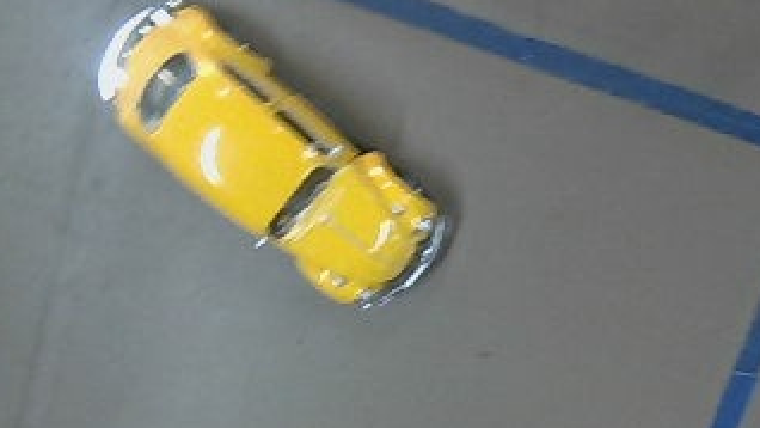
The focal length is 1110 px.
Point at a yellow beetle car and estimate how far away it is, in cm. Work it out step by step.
Position in the image: (197, 96)
Endpoints: (117, 31), (416, 280)
Size in pixels = √((416 - 117)² + (280 - 31)²) = 389 px
Real size ≈ 13.5 cm
Depth = focal length · real size / size in pixels = 1110 · 13.5 / 389 = 38.5 cm
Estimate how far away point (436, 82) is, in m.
0.388
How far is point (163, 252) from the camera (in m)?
0.408
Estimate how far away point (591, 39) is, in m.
0.381
